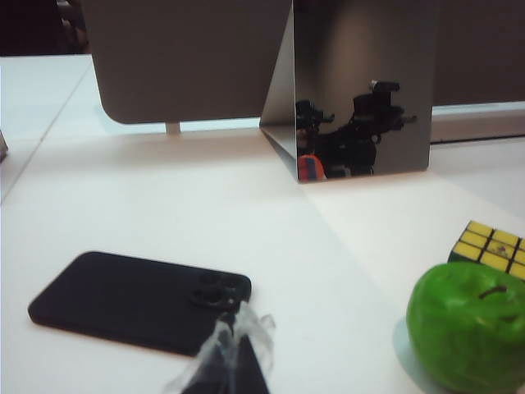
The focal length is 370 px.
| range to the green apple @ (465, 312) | 0.214 m. |
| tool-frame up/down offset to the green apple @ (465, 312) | 0.081 m down. |
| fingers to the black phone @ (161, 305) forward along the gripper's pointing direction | 0.150 m. |
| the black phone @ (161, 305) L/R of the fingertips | Left. |
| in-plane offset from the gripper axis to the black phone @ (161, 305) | 0.077 m left, then 0.136 m down. |
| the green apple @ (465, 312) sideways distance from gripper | 0.120 m right. |
